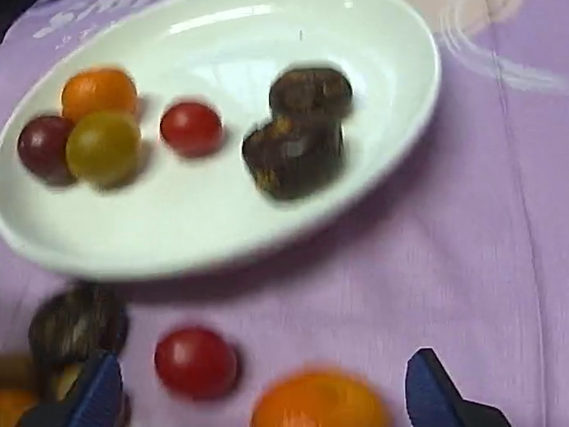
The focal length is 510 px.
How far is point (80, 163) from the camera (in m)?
0.243
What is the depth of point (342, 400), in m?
0.140
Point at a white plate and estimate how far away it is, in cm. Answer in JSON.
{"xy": [197, 226], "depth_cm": 22.8}
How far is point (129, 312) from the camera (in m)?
0.214
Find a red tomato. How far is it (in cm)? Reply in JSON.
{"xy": [195, 362], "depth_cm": 16.7}
